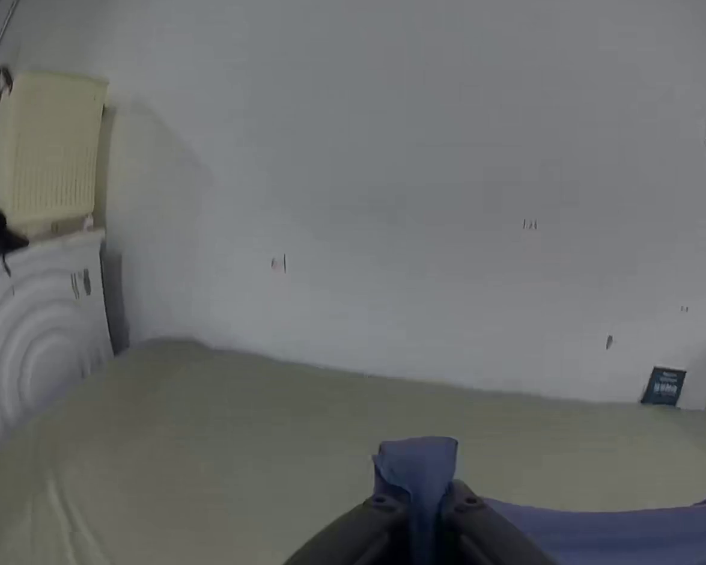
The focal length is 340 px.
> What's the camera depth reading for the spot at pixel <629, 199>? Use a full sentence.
Seen from the camera, the spot at pixel <629, 199> lies at a depth of 62.2 centimetres.
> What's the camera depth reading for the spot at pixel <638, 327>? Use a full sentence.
Seen from the camera, the spot at pixel <638, 327> lies at a depth of 66.7 centimetres.
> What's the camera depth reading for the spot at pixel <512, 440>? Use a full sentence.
Seen from the camera, the spot at pixel <512, 440> lies at a depth of 55.7 centimetres.
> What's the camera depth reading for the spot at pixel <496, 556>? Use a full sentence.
Seen from the camera, the spot at pixel <496, 556> lies at a depth of 5.4 centimetres.
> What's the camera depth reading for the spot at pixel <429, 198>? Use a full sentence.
Seen from the camera, the spot at pixel <429, 198> lies at a depth of 74.6 centimetres.
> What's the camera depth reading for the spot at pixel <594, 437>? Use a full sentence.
Seen from the camera, the spot at pixel <594, 437> lies at a depth of 54.4 centimetres.
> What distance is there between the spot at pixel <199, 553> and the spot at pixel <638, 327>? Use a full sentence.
In the real scene, the spot at pixel <199, 553> and the spot at pixel <638, 327> are separated by 103.6 centimetres, point to point.
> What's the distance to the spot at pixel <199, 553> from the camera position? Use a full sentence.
The spot at pixel <199, 553> lies at roughly 30.9 centimetres from the camera.
